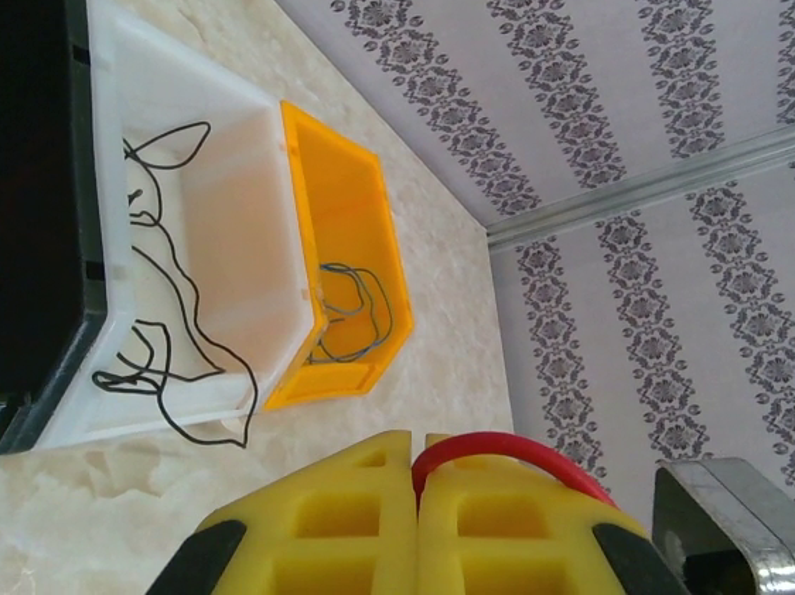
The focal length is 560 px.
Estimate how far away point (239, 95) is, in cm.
30.4
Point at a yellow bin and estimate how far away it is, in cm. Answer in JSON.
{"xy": [340, 184], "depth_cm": 41.7}
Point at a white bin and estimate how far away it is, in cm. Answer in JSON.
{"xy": [229, 214], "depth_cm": 33.2}
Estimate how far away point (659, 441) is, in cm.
71.1
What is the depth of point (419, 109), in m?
0.683
